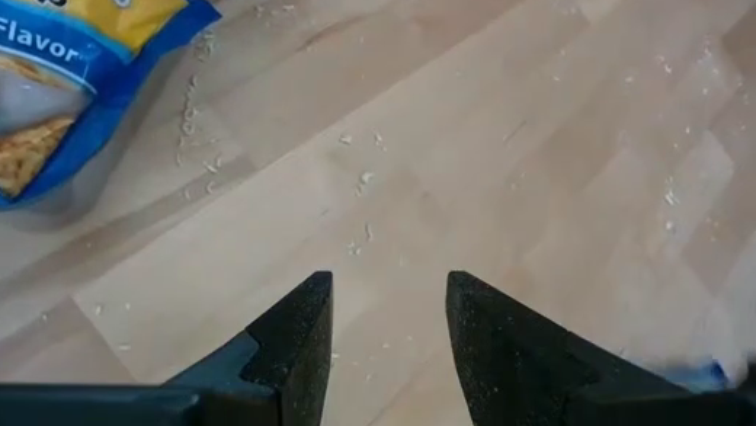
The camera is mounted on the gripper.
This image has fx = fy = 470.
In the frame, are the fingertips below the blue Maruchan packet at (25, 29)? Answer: Yes.
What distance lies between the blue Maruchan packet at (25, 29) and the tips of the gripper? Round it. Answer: The blue Maruchan packet at (25, 29) is 16 centimeters away.
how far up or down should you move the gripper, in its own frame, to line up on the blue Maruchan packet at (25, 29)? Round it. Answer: The TCP, moving up or down in the gripper's frame to center on the blue Maruchan packet at (25, 29), needs to go 6 centimeters up.
